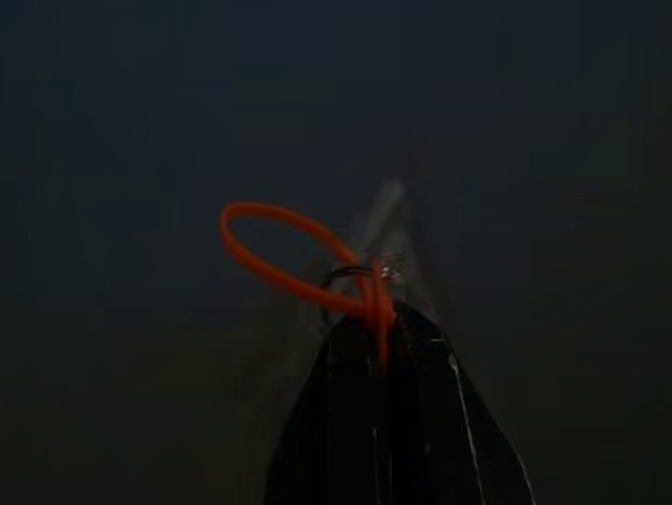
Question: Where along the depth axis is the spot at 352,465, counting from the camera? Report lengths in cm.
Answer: 7.5 cm, roughly.

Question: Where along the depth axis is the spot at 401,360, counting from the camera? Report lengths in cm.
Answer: 8.9 cm, roughly.

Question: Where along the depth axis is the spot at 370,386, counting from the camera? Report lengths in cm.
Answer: 8.5 cm, roughly.

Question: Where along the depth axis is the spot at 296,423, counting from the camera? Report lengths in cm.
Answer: 8.5 cm, roughly.

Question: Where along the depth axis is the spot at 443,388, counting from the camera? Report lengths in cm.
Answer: 8.3 cm, roughly.

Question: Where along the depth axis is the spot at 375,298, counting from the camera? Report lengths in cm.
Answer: 10.0 cm, roughly.

